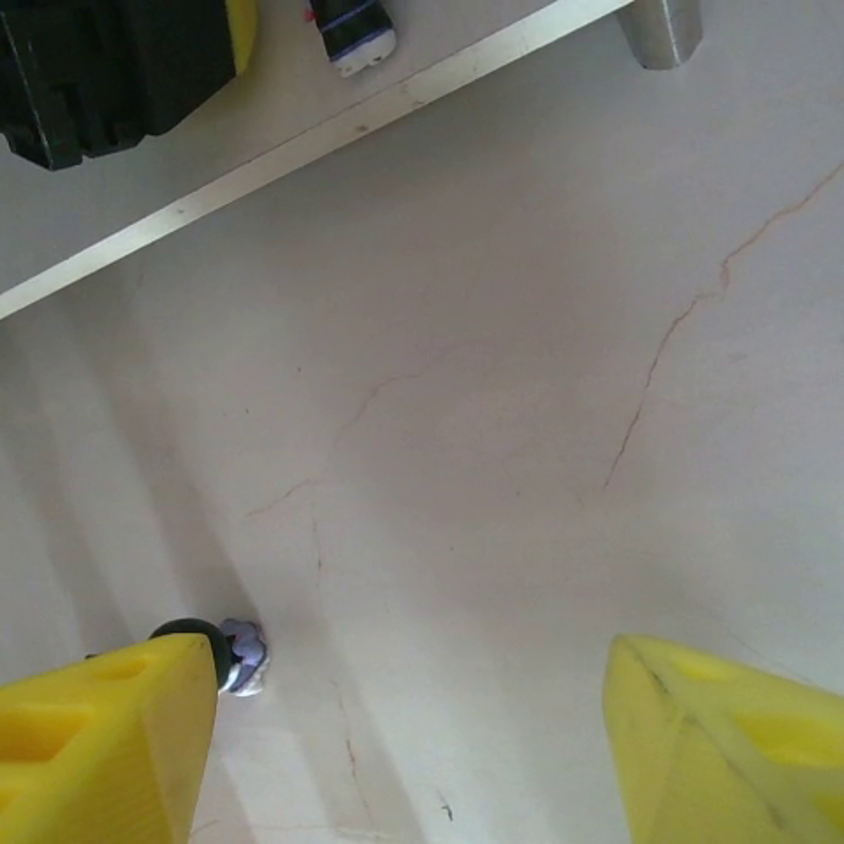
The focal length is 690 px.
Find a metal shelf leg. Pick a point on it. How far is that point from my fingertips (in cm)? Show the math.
Where the fingertips would meet: at (411, 669), depth ≈ 9.4 cm
Metal shelf leg: at (660, 27), depth ≈ 23.2 cm
Forward = object depth - fingertip depth = 23.2 - 9.4 = 13.8 cm
Right of the fingertips ≈ 8.6 cm
Down from the fingertips ≈ -16.7 cm
Distance = √(forward² + right² + down²) = √(13.8² + 8.6² + (-16.7)²) = 23.3 cm
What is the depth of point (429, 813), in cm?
25.3
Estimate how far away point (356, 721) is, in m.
0.272
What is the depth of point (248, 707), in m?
0.298
